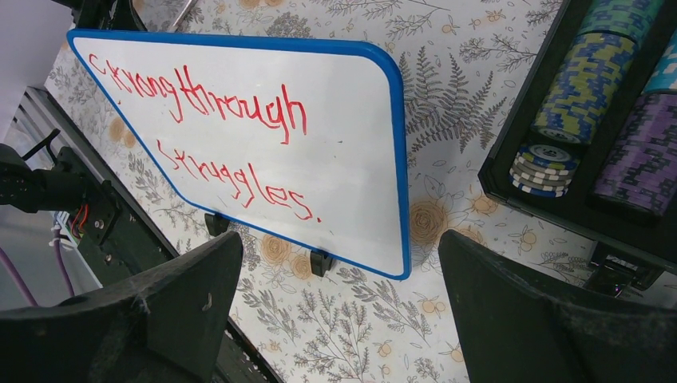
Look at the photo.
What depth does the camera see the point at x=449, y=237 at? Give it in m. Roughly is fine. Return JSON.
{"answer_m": 0.14}
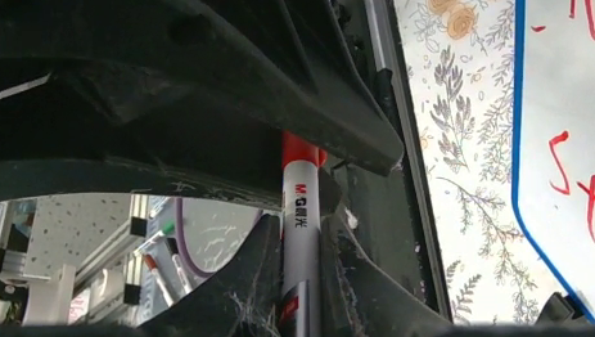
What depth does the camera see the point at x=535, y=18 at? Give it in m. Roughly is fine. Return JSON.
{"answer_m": 0.22}
